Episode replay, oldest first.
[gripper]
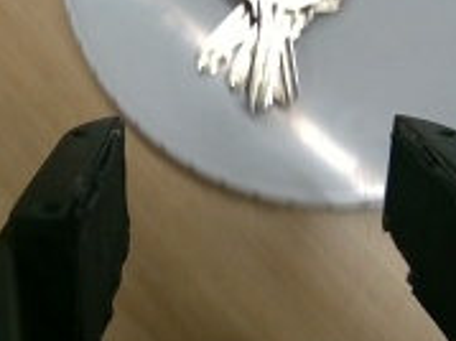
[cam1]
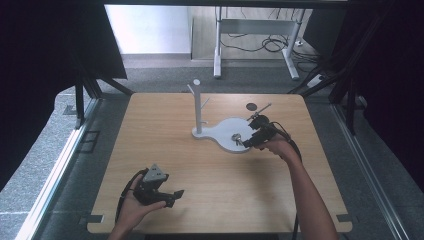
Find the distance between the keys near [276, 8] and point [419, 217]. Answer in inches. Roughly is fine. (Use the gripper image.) The distance of the keys near [276, 8] from point [419, 217] is about 4 in.
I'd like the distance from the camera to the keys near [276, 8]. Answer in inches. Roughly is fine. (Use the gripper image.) From the lens, the keys near [276, 8] is about 7 in away.
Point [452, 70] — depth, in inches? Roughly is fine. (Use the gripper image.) The camera is separated from point [452, 70] by 7 in.
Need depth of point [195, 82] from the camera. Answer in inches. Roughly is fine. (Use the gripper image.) Point [195, 82] sits 7 in from the camera.
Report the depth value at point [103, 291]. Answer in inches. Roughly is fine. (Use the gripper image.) Point [103, 291] sits 3 in from the camera.
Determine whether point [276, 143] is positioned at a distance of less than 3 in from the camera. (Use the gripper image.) No.
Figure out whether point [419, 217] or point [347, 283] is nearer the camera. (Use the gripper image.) Measured from the camera, the closer of point [347, 283] and point [419, 217] is point [419, 217].
